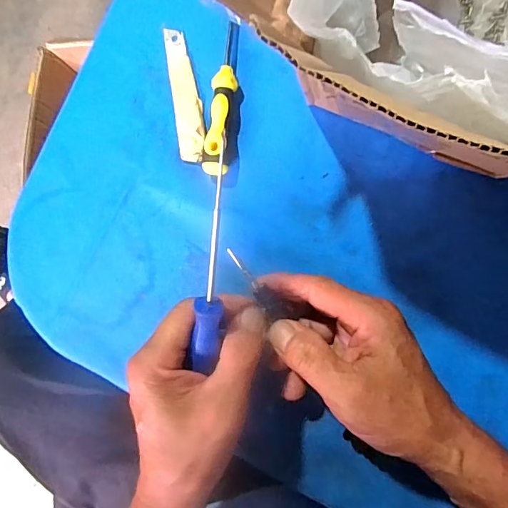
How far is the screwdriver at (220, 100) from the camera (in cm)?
34.9
